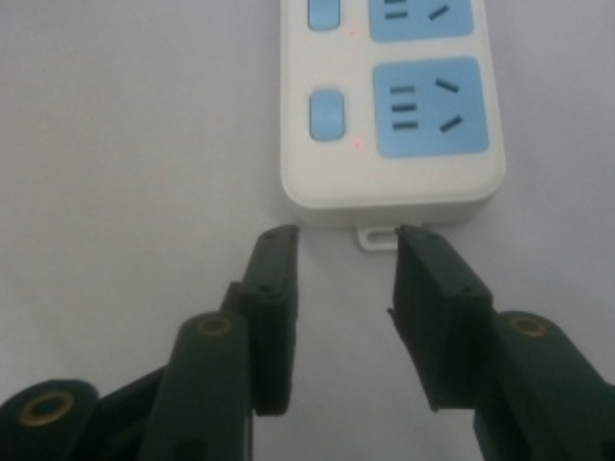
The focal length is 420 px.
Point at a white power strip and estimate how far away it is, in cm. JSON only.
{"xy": [391, 139], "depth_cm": 13.4}
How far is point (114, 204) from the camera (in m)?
0.172
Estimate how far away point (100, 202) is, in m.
0.173
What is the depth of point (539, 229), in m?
0.151
